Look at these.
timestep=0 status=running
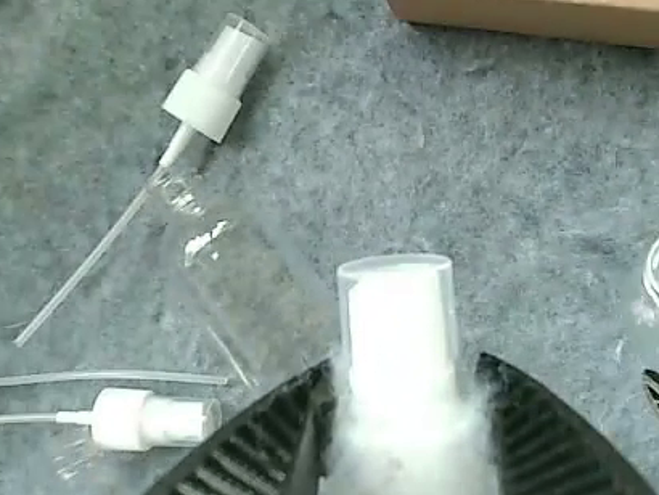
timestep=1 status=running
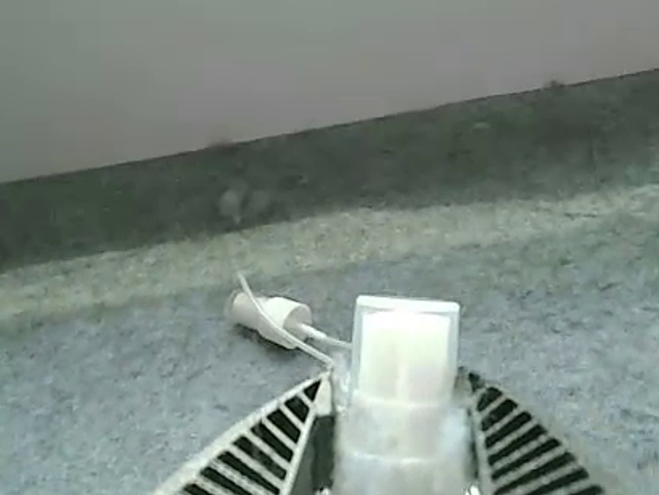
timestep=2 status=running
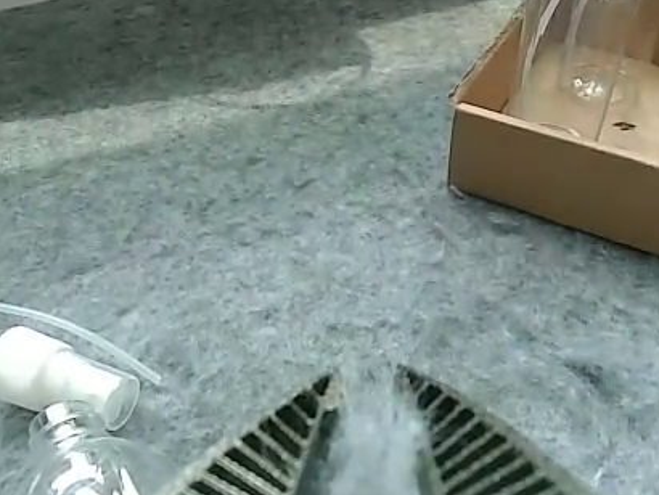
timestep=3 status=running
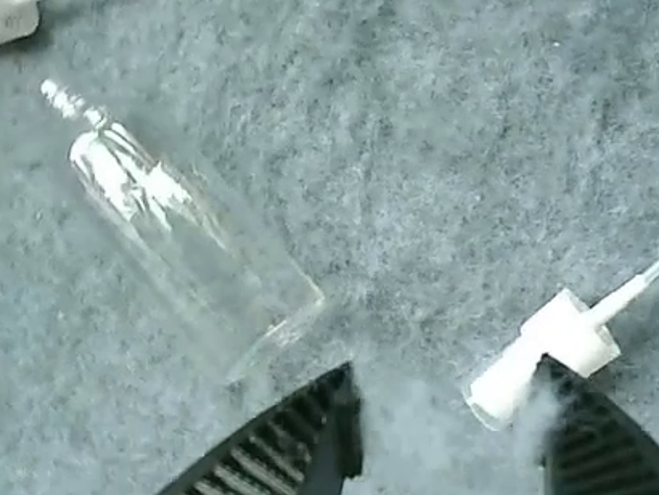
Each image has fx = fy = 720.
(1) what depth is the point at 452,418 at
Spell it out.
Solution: twenty-two centimetres
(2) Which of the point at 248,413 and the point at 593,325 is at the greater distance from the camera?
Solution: the point at 248,413
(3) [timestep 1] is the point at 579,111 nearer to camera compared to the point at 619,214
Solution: no
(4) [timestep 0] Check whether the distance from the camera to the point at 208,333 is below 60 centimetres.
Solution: yes
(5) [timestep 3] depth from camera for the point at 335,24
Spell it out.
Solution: twenty-three centimetres
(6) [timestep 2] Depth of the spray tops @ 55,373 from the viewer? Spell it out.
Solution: twenty-two centimetres
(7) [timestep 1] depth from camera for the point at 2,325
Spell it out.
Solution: forty centimetres
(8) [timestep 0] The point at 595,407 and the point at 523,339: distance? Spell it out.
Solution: three centimetres
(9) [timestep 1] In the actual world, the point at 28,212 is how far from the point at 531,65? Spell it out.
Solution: thirty-five centimetres
